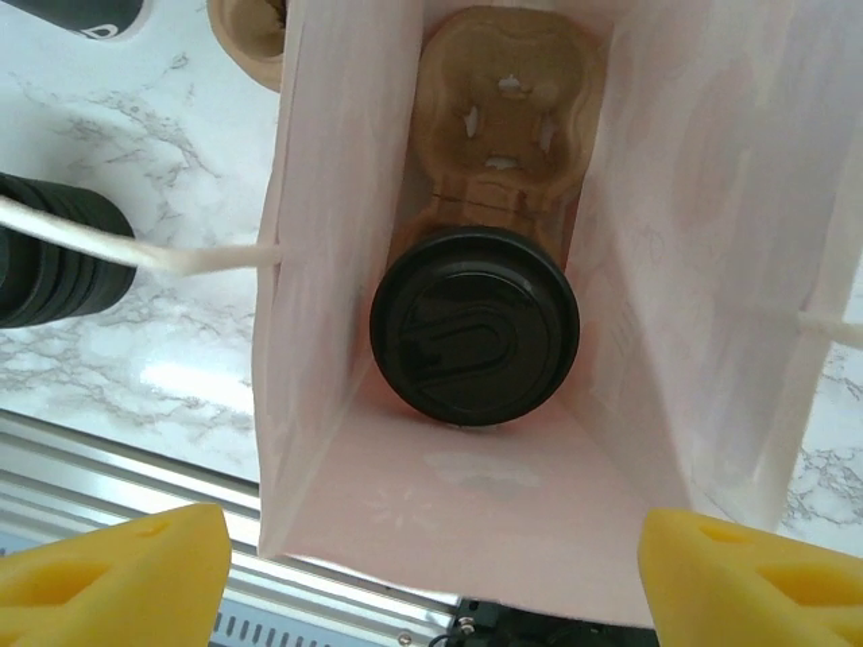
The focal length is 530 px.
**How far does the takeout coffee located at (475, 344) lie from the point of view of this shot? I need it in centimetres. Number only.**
21.8

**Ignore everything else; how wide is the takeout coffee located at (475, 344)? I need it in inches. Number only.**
3.4

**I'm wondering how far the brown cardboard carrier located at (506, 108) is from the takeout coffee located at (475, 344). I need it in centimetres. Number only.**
20.0

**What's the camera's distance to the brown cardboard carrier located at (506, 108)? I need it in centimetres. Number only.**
34.6

